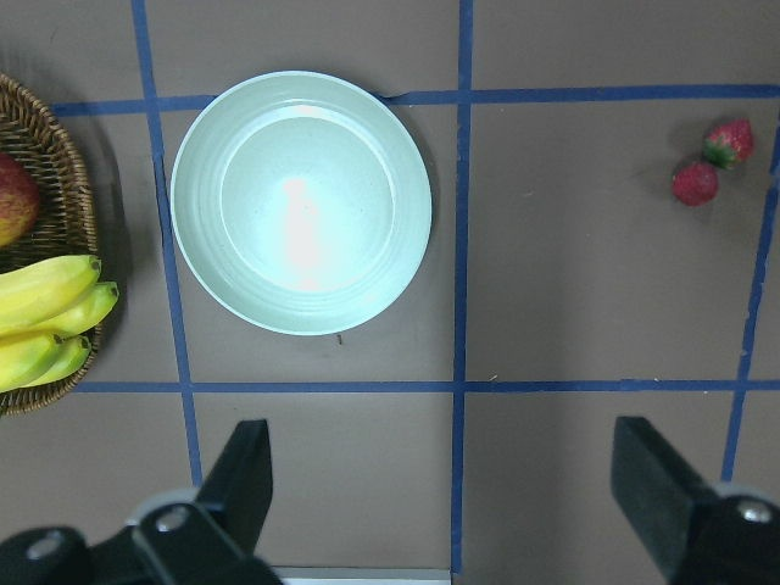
### does the gripper need to shift right to line up with the plate at [301, 188]
Answer in JSON.
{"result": false}

### How far must you still advance to be level with the plate at [301, 188] (mm)? No need to be exact. Answer in JSON.
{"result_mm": 297}

### Which direction, up or down in its own view, must the hand go to point right at the plate at [301, 188]? Answer in JSON.
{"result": "up"}

